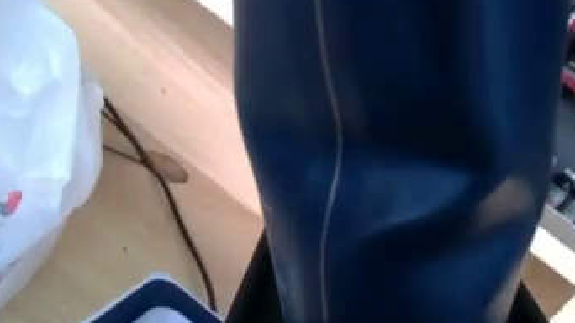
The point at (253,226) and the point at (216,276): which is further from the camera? It would be the point at (253,226).
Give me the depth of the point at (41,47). 0.362 m or so.
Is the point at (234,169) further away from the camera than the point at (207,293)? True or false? True
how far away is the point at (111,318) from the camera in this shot The point at (111,318) sits about 0.240 m away.
